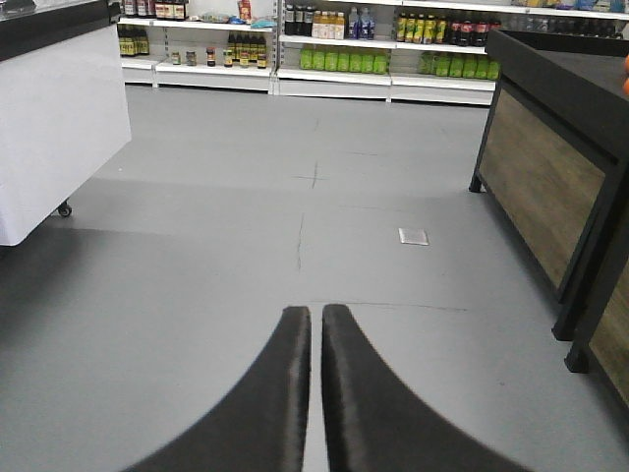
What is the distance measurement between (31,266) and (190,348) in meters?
0.724

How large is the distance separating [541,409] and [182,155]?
2.091 meters

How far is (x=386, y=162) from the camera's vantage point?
9.027ft

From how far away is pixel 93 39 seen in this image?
5.089 ft

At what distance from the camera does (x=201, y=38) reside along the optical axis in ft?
13.234

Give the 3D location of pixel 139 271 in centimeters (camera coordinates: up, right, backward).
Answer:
(-18.2, -60.7, -172.1)

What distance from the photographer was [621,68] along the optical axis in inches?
75.12

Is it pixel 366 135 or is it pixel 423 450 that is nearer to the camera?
pixel 423 450

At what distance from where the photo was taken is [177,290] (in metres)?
1.645

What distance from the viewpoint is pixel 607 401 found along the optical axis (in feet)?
4.313

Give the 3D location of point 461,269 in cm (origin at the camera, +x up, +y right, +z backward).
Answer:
(-18.7, 56.4, -183.9)

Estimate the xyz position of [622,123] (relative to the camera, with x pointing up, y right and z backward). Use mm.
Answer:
(227, 727, -1145)

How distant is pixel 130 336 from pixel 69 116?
672mm

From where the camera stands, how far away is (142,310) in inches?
60.89

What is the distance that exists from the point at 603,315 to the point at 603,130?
474 mm

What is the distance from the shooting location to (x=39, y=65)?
4.169 ft

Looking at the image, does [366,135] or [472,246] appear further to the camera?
[366,135]

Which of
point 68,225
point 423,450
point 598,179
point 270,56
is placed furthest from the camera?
point 270,56

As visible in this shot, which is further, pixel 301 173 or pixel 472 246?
pixel 301 173

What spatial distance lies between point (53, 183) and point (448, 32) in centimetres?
330.1

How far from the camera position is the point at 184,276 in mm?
1712

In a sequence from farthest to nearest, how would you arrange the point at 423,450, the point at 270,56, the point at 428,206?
the point at 270,56
the point at 428,206
the point at 423,450

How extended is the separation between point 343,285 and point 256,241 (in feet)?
1.416
